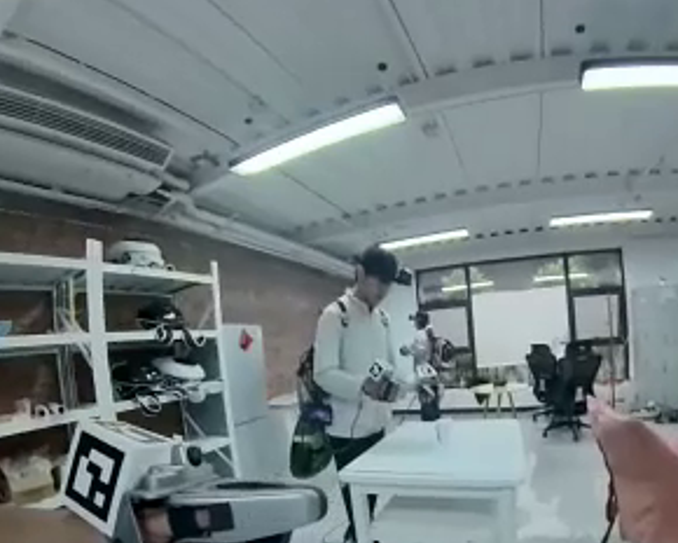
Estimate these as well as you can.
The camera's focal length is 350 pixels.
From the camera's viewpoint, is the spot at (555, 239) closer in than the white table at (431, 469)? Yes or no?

no

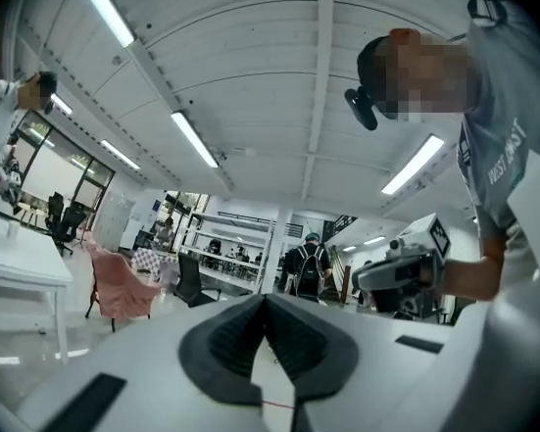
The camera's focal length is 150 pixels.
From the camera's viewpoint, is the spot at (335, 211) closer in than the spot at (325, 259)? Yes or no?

no

